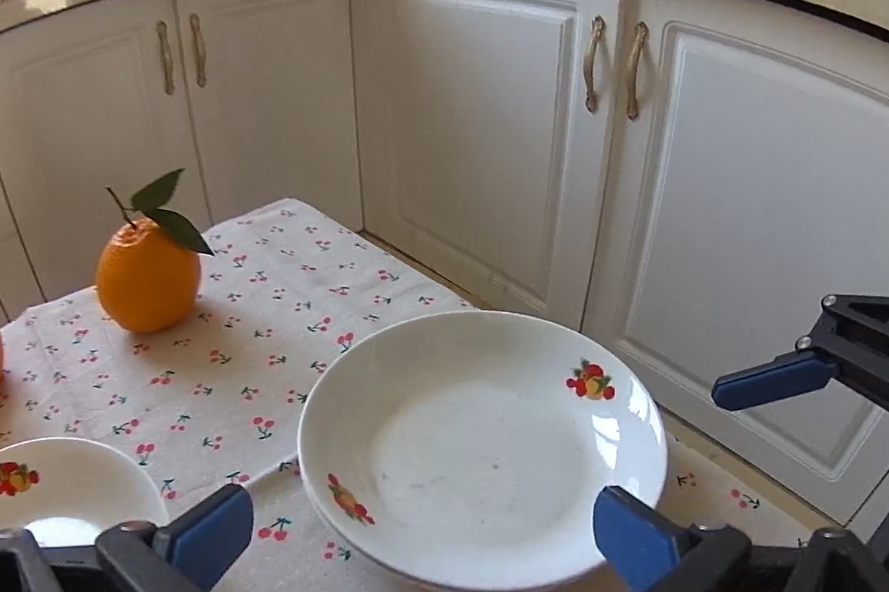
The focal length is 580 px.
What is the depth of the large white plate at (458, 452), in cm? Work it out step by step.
Real size ≈ 17.9 cm
Edges: (298, 449), (665, 455)
Size in the image = √((665 − 298)² + (455 − 449)²) = 367 px
Depth = focal length × real size / size in the image = 580 × 17.9 / 367 = 28.3 cm
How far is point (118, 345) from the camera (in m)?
0.39
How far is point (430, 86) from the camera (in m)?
1.00
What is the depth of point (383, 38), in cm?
102.4
